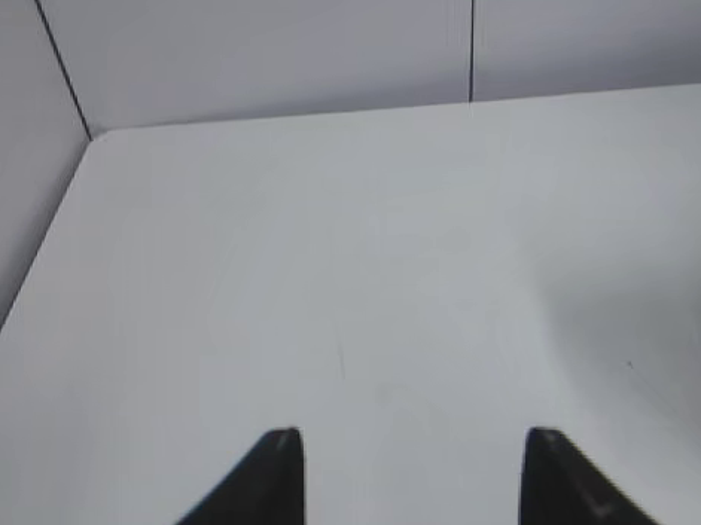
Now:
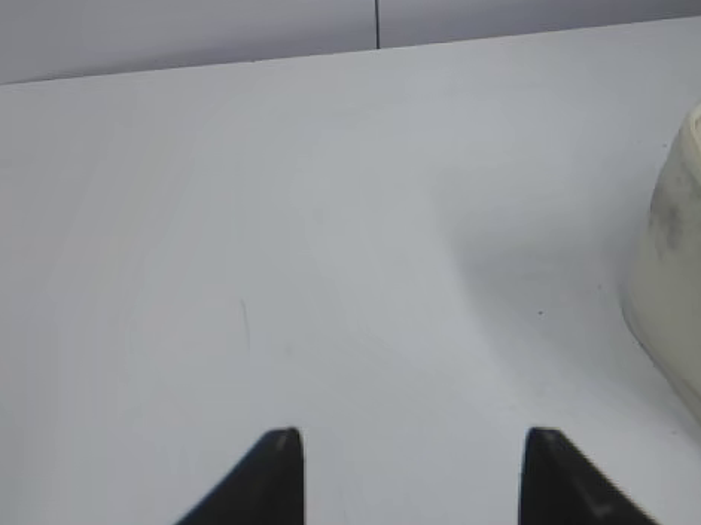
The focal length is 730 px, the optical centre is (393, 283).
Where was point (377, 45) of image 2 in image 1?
[470, 98]
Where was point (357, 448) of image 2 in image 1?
[445, 487]
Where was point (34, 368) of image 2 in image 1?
[149, 391]
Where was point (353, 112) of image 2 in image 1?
[446, 161]
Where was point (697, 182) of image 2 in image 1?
out of view
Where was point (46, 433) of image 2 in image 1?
[158, 453]
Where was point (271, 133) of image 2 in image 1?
[368, 179]
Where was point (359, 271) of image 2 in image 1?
[449, 315]
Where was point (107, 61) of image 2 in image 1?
[220, 109]
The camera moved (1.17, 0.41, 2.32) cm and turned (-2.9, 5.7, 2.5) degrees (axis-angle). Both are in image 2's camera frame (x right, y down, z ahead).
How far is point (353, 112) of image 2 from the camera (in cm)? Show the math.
Match in image 1: (446, 161)
Lens distortion: small
With the camera's turn undone = (446, 161) rotated by (2.9, -5.7, -2.5) degrees = (367, 122)
Parallax in x = 367 - 353 = 14 px
Pixels from centre = 367 - 393 = -26 px
Depth = (focal length · move right - pixels from centre · move ahead) / parallax = (730 · 1.17 - (-26) · 2.32) / 14 = (854.1 - (-60.32)) / 14 = 914.42 / 14 = 65.3 cm
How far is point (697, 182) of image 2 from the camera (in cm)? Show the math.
Match in image 1: out of view, so can't triangulate
Estimated depth ≈ 35.7 cm
